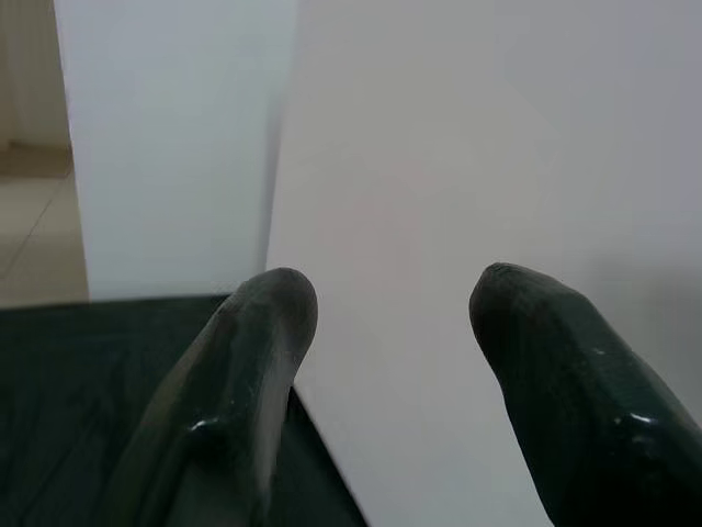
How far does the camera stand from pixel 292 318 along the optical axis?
84 millimetres

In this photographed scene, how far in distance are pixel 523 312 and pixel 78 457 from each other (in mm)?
442

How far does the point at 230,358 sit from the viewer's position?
2.50 inches

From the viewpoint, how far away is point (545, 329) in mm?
69

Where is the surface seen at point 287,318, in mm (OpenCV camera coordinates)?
(-12, 11, 81)

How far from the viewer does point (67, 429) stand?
411mm

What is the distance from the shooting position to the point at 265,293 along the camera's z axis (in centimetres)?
8.1

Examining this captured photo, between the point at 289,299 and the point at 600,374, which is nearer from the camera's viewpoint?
the point at 600,374

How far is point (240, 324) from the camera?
0.231 feet

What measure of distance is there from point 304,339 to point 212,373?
0.110ft

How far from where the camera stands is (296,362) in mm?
89

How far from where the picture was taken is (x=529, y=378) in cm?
7.4

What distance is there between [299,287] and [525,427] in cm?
4.9

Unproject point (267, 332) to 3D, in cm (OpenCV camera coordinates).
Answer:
(-1.4, 1.1, 7.1)

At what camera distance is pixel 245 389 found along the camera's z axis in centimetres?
6.0

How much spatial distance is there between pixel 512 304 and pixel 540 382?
14mm

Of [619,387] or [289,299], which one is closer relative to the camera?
[619,387]

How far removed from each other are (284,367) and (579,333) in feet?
0.155

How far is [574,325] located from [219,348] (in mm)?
53

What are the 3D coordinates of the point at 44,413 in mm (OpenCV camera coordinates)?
(-297, 145, 421)
